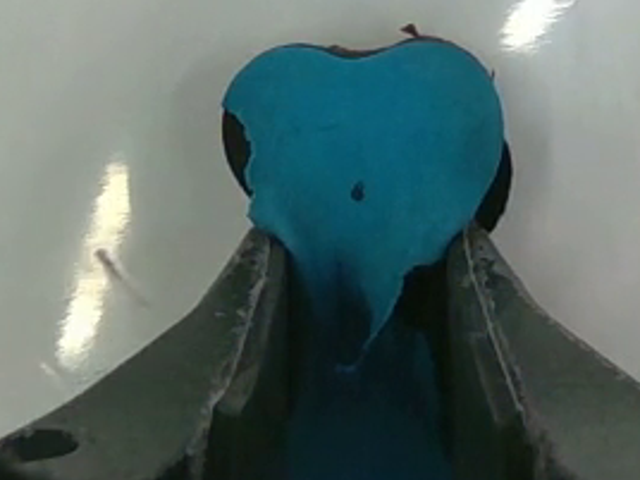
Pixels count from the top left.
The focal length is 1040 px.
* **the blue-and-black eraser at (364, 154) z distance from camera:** 13 cm.
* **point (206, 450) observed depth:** 8 cm.
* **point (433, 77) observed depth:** 13 cm.
